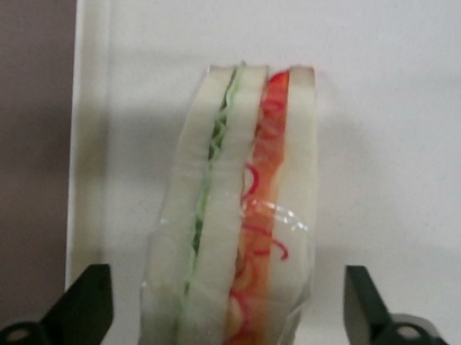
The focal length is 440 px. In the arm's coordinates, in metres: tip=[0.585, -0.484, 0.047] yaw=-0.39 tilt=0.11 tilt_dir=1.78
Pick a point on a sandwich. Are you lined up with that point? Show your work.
Sandwich: at (233, 230)
Going straight down, the gripper lands at: (231, 274)
Error right in the picture ~ 0.003 m
Error up in the picture ~ 0.022 m
Picture right, in the arm's axes = (cos(yaw), sin(yaw)) = (cos(-0.39), sin(-0.39)) = (0.925, -0.380)
Picture up, in the arm's axes = (-sin(yaw), cos(yaw)) = (0.380, 0.925)
Move = error right * picture right + error up * picture up = 0.003 * (0.925, -0.380) + 0.022 * (0.380, 0.925) = (0.011, 0.019) m
Target = tip + move = (0.585, -0.484) + (0.011, 0.019) = (0.596, -0.465) m
Length of the move = sqrt(0.011**2 + 0.019**2) = 0.022 m
Lined up (within 0.02 m)? 0.022 >= 0.02, so no
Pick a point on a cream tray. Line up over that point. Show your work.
Cream tray: at (441, 84)
Going straight down, the gripper lands at: (231, 274)
Error right in the picture ~ 0.090 m
Error up in the picture ~ 0.071 m
Picture right, in the arm's axes = (cos(yaw), sin(yaw)) = (cos(-0.39), sin(-0.39)) = (0.925, -0.380)
Picture up, in the arm's axes = (-sin(yaw), cos(yaw)) = (0.380, 0.925)
Move = error right * picture right + error up * picture up = 0.090 * (0.925, -0.380) + 0.071 * (0.380, 0.925) = (0.110, 0.031) m
Target = tip + move = (0.585, -0.484) + (0.110, 0.031) = (0.695, -0.453) m
Length of the move = sqrt(0.110**2 + 0.031**2) = 0.114 m
Lined up to begin with (within 0.02 m)? 0.114 >= 0.02, so no
